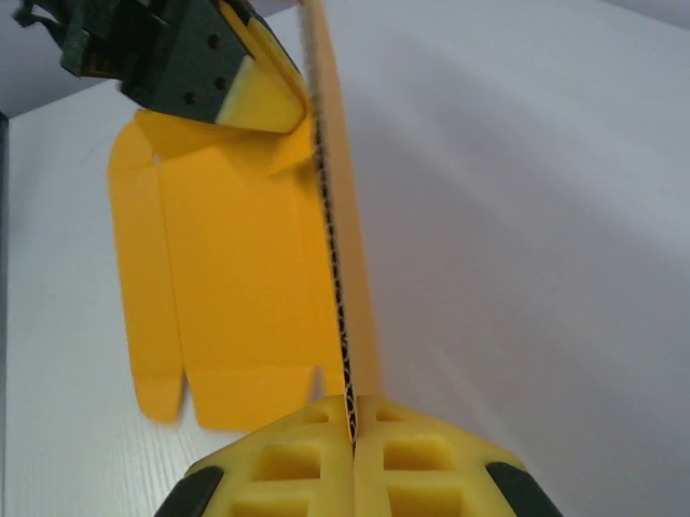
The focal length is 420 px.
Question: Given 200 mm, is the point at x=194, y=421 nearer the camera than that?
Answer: no

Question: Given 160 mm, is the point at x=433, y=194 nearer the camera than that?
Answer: no

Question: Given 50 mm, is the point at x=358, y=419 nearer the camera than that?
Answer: no

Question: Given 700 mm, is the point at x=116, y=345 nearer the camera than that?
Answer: yes

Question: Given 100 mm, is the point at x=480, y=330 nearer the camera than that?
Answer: no

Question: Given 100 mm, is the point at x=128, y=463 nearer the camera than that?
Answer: no

